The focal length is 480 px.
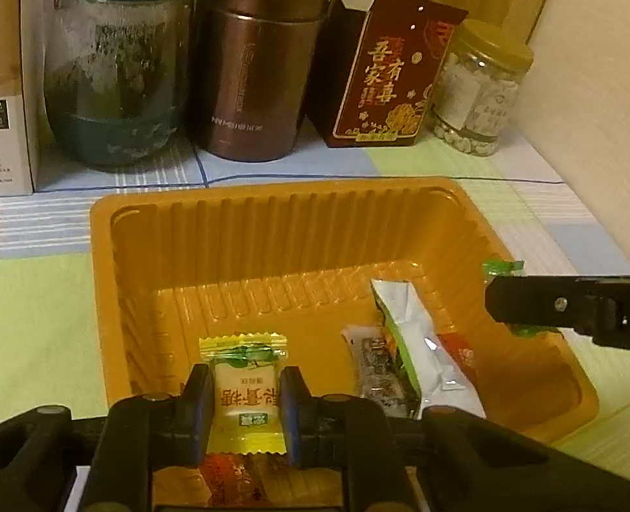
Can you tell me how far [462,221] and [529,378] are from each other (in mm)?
125

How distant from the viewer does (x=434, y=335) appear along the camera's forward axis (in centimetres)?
27.8

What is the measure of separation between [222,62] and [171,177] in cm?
10.6

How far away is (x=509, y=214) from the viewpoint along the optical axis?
1.572ft

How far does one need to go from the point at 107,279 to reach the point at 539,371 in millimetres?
267

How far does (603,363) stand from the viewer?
36.7 centimetres

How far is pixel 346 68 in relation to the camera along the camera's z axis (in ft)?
1.362

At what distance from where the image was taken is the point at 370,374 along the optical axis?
0.922 feet

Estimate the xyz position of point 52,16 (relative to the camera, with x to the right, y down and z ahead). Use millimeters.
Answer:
(-185, -177, 281)

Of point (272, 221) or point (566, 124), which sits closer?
point (272, 221)

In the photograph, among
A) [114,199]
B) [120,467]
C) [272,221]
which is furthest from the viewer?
[272,221]

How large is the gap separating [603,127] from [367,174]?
326mm

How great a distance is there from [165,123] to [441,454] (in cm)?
34.4

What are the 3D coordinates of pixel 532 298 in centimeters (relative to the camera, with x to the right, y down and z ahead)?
(8.0, 1.5, 16.3)

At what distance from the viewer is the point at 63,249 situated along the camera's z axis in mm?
306

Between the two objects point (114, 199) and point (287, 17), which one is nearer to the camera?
point (114, 199)

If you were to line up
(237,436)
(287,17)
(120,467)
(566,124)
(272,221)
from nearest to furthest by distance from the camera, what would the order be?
(120,467)
(237,436)
(272,221)
(287,17)
(566,124)

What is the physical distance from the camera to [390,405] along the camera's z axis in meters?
0.265

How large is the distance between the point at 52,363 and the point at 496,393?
0.947ft

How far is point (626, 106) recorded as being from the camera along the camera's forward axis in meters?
0.471

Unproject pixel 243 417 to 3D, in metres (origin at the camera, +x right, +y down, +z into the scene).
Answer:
(-0.021, 0.050, 0.142)

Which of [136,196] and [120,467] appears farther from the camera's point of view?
[136,196]

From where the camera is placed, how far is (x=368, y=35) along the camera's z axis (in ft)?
1.270
